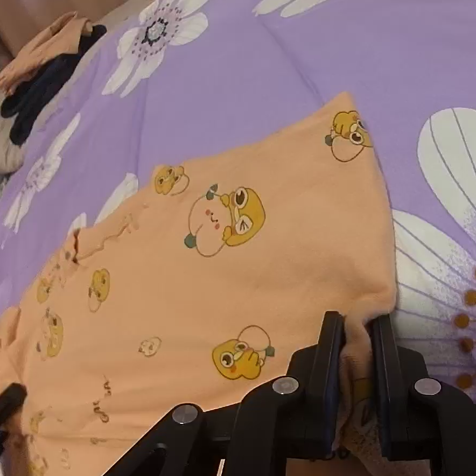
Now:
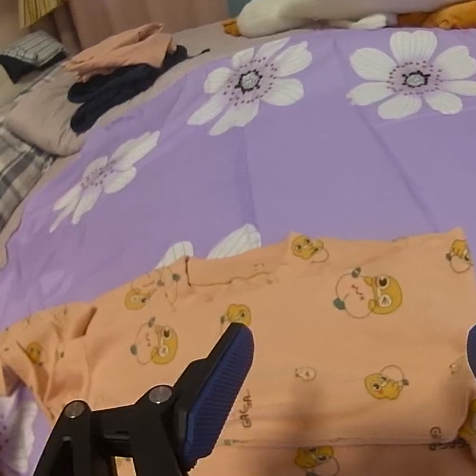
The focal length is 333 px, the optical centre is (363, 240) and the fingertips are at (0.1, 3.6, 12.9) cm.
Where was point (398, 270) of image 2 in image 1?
[261, 175]
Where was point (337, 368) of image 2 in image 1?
[185, 334]
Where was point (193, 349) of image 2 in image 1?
[72, 334]
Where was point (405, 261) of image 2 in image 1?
[270, 160]
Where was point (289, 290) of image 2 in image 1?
[145, 237]
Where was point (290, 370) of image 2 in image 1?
[136, 344]
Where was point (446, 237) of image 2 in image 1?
[326, 112]
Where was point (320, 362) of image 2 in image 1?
[166, 329]
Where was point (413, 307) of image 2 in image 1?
[280, 226]
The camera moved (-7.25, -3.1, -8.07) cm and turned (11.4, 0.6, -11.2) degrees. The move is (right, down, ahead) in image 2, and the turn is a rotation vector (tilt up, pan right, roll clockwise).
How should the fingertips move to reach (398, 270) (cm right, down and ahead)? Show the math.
Match in image 1: (261, 175)
Lens distortion: small
Corrected for the turn = (261, 175) rotated by (-11.4, -0.6, 11.2) degrees = (268, 223)
Parallax in x = 268 - 398 = -130 px
Pixels from centre = 268 - 363 = -95 px
Depth = (focal length * move right - pixels from centre * move ahead) / parallax = (333 * (-7.25) - (-95) * (-8.07)) / (-130) = (-2414.25 - 766.65) / (-130) = -3180.9 / (-130) = 24.5 cm
Right of the camera = (x - centre x) * depth / focal length = (398 - 363) * 24.5 / 333 = 2.6 cm
Down from the camera = (y - centre y) * depth / focal length = (270 - 240) * 24.5 / 333 = 2.2 cm
Offset = (right, down, depth) - fingertips = (2.6, 2.2, 24.5) - (0.1, 3.6, 12.9) = (2.5, -1.4, 11.6) cm
Between the fingers? no
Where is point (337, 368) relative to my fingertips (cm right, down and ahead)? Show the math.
Match in image 1: (185, 334)
Lens distortion: too large to triangulate
Estimated depth: about 19.9 cm
Right of the camera: about -1.7 cm
Down from the camera: about 8.0 cm
Offset = (right, down, depth) - fingertips = (-1.7, 8.0, 19.9) - (0.1, 3.6, 12.9) = (-1.8, 4.4, 7.0) cm
Between the fingers? no
